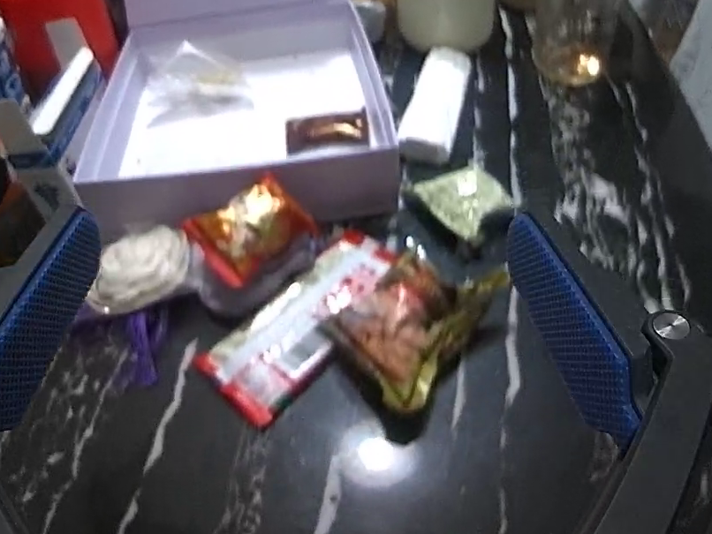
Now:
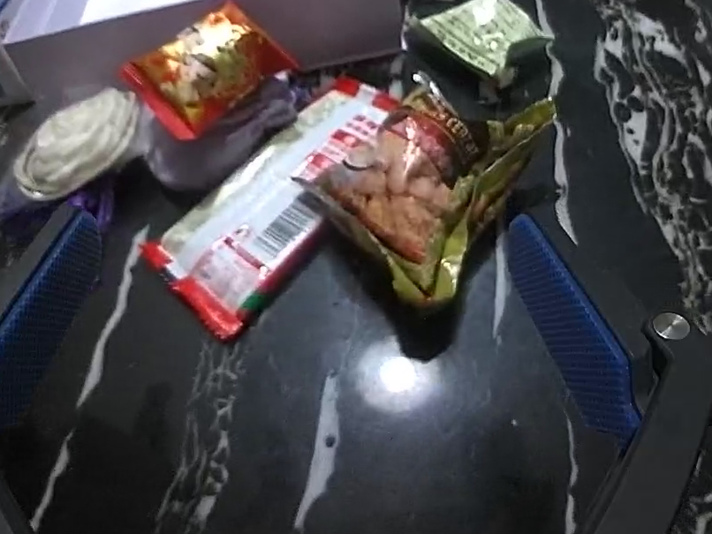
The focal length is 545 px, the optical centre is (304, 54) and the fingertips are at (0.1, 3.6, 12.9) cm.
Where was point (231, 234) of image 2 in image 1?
[264, 351]
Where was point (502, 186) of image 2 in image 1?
[465, 328]
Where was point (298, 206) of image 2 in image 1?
[314, 334]
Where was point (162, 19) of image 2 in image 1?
[212, 181]
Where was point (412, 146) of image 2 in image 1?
[401, 304]
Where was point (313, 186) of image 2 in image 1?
[327, 321]
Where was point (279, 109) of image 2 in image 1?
[302, 258]
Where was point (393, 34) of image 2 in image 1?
[392, 196]
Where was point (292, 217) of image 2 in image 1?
[310, 341]
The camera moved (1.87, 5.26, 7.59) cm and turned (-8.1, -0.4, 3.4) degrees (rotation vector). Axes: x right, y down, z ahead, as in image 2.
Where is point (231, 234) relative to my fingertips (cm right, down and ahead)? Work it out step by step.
Same point in image 1: (264, 351)
Lens distortion: large, but it has little effect on this depth
Corrected for the turn = (264, 351) rotated by (8.1, 0.4, -3.4) degrees = (285, 259)
Shift in x = 285 - 231 = 54 px
Pixels from centre = 285 - 304 = -19 px
Depth = (focal length × move right - pixels from centre × move ahead) / shift = (545 × 1.87 - (-19) × 7.59) / 54 = (1019.15 - (-144.21)) / 54 = 1163.36 / 54 = 21.5 cm
Right of the camera ≈ -3.0 cm
Down from the camera ≈ 7.4 cm
From the fingertips = (right, down, depth) - fingertips = (-3.0, 7.4, 21.5) - (0.1, 3.6, 12.9) = (-3.1, 3.8, 8.6) cm
Between the fingers? no
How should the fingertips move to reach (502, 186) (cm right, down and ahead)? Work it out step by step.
Same point in image 1: (465, 328)
Lens distortion: too large to triangulate
Depth by eye ≈ 19.6 cm
Right of the camera ≈ 7.6 cm
Down from the camera ≈ 5.1 cm
From the fingertips = (right, down, depth) - fingertips = (7.6, 5.1, 19.6) - (0.1, 3.6, 12.9) = (7.5, 1.5, 6.7) cm
Between the fingers? no
